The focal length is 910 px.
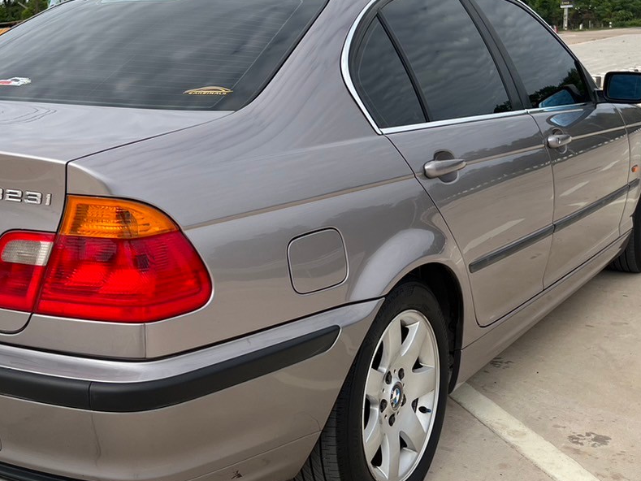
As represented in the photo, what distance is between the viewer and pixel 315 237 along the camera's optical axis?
2124mm

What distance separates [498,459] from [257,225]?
138 cm

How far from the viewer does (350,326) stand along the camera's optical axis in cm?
219

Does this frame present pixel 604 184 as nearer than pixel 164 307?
No

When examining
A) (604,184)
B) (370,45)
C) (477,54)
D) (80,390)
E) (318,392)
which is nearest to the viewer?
(80,390)

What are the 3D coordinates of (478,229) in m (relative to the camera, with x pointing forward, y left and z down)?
(2.83, -0.47, -0.03)

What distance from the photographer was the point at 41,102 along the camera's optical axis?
2.31 meters

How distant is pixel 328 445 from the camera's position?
2.29 metres

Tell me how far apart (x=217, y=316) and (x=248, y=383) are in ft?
0.56

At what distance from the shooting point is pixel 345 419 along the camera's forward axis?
7.46 ft

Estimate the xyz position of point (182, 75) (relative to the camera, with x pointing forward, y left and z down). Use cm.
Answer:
(236, 36, -43)

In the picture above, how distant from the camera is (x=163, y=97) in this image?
2266mm

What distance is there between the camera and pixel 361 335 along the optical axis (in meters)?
2.23

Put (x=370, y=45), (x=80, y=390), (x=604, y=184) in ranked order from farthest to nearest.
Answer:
1. (x=604, y=184)
2. (x=370, y=45)
3. (x=80, y=390)

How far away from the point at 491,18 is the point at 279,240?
185cm

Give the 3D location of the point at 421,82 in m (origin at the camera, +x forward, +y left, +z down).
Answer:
(2.83, -0.30, -0.48)

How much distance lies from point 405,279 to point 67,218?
1.01 meters

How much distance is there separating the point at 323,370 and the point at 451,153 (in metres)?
0.90

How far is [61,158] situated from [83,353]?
0.40 m

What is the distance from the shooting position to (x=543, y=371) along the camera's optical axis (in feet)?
12.1

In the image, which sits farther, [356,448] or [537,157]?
[537,157]

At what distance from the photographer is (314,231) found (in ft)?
6.95
